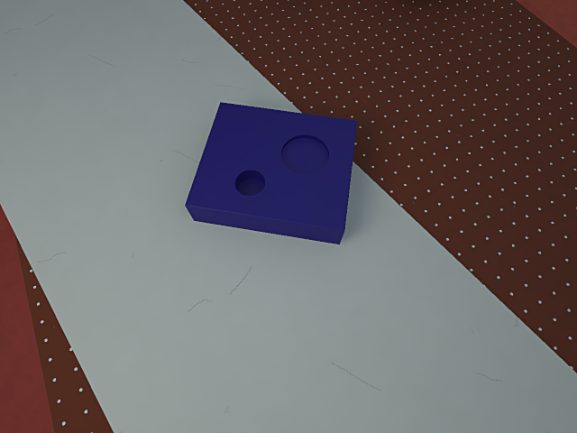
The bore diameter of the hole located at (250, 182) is 0.02 metres.
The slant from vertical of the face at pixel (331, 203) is 90°.
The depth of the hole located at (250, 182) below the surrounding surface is 0.01 metres.
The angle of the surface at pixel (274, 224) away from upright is 1°.
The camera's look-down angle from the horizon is 64°.
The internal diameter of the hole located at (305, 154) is 0.04 metres.
